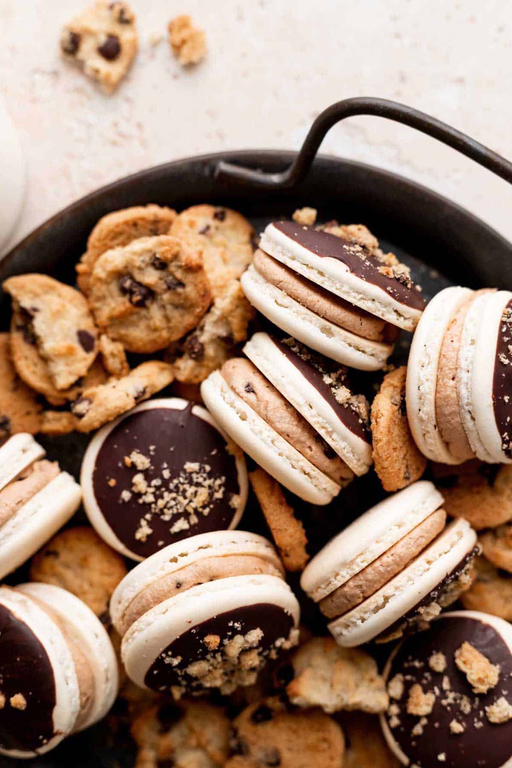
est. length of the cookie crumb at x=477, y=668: 14 mm.
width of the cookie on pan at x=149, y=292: 33 mm.
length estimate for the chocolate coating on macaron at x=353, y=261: 42 mm.
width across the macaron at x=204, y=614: 45 mm.
